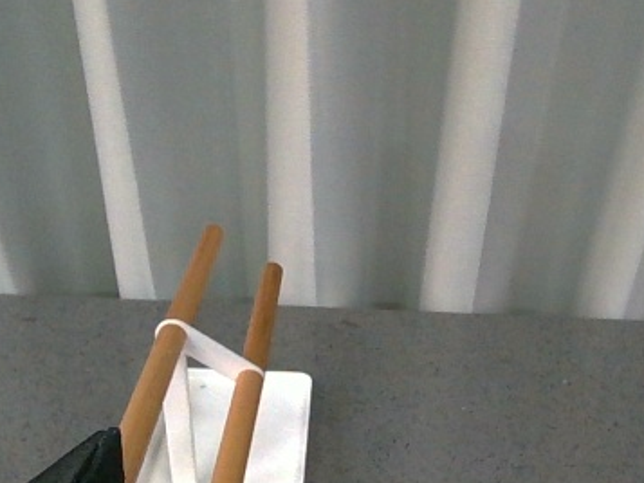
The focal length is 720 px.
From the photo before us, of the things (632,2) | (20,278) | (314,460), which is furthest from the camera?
(20,278)

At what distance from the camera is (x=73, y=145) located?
2.149 feet

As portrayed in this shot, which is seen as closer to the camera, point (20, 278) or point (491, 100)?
point (491, 100)

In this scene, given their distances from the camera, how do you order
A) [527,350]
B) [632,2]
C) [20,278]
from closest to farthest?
[632,2]
[527,350]
[20,278]

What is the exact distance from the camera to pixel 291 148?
24.01 inches

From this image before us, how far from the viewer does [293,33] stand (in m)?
0.560

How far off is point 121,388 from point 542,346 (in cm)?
36.2

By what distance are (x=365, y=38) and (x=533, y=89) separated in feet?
0.455

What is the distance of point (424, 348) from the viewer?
62.5 centimetres

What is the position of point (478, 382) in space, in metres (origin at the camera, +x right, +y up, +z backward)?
(0.130, -0.117, -0.583)

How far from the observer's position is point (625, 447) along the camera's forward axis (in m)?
0.514

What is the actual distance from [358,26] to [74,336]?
353mm

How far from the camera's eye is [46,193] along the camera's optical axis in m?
0.680

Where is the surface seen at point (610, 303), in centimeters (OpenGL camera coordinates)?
(27.8, -6.0, -68.1)

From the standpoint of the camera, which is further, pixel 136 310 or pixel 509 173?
pixel 136 310

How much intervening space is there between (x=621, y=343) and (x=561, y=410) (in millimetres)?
129

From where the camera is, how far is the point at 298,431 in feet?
1.706

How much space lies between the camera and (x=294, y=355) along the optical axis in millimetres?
614

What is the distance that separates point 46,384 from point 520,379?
384 millimetres

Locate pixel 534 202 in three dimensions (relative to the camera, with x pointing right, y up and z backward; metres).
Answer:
(0.191, 0.034, -0.645)

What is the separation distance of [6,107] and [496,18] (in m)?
0.409

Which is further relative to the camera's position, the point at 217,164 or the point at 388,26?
the point at 217,164

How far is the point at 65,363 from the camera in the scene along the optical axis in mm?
595
